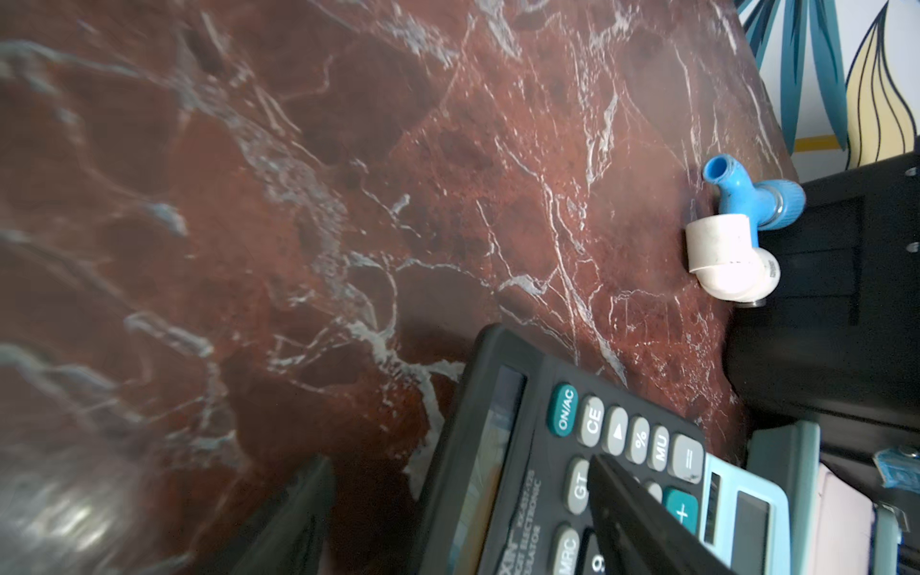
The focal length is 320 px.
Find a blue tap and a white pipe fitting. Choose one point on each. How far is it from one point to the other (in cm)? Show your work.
Blue tap: pixel (771, 200), depth ≈ 24.3 cm
White pipe fitting: pixel (736, 270), depth ≈ 20.1 cm
Offset across the image ≈ 8.1 cm
Depth offset = 24.3 − 20.1 = 4.2 cm
Total distance = √(offset across the image² + depth offset²) = √(8.1² + 4.2²) = 9.1 cm
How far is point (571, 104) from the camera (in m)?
0.17
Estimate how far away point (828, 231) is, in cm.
24.1
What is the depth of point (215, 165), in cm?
9.1
